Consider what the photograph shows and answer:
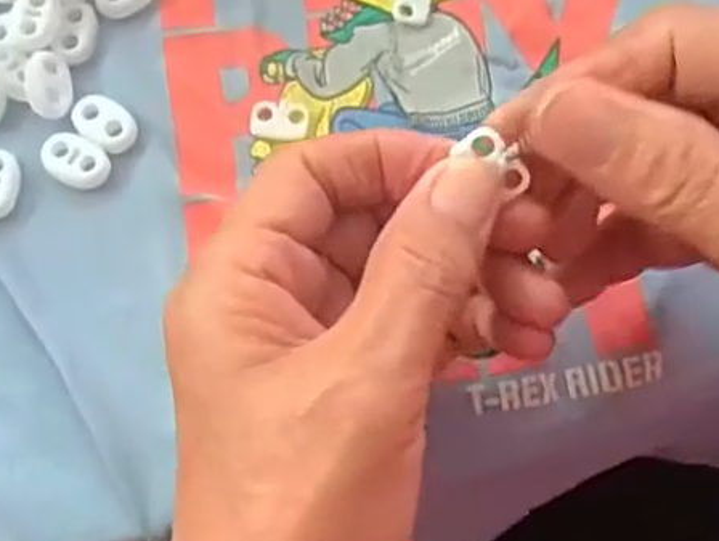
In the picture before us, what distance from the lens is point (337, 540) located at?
0.606ft

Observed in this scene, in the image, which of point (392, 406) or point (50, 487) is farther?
point (50, 487)

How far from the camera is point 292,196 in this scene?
0.221 metres

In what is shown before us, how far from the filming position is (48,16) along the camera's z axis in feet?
0.998

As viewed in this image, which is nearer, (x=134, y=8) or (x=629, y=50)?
(x=629, y=50)

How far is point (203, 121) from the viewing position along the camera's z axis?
0.993 ft

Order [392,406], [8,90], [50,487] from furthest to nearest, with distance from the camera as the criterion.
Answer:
[8,90] > [50,487] > [392,406]

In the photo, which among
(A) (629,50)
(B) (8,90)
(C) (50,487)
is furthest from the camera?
(B) (8,90)

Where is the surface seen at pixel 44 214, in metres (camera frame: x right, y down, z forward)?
(-0.098, -0.018, 0.293)

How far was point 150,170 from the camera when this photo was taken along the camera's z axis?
0.979 ft

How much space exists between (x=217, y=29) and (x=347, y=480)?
0.183m

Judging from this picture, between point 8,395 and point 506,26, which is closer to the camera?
point 8,395

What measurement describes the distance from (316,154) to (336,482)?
8.0 cm

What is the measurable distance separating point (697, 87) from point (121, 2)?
18.9 cm

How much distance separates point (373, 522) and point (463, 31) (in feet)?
0.601

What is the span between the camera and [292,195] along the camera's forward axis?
0.221m

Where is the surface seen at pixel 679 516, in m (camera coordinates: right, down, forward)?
(0.130, 0.100, 0.399)

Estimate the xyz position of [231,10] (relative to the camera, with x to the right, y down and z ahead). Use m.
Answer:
(-0.043, -0.087, 0.317)

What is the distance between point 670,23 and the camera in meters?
0.213

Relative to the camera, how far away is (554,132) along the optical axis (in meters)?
0.209

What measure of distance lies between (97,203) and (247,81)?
0.063 m

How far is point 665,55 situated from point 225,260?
0.106m

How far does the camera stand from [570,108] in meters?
0.207
